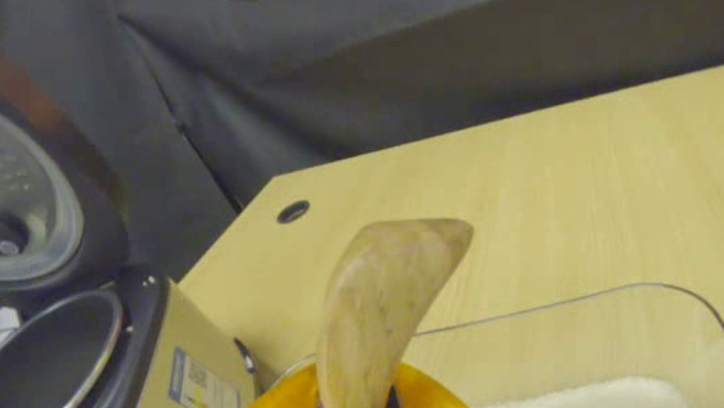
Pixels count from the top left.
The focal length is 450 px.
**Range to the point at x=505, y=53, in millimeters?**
About 577 mm.

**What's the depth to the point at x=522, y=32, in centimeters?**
54 cm from the camera.

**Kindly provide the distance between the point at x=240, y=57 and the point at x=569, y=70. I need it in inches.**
Estimated: 22 in.

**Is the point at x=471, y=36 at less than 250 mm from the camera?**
No.

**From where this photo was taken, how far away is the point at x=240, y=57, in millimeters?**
It's 768 mm away.

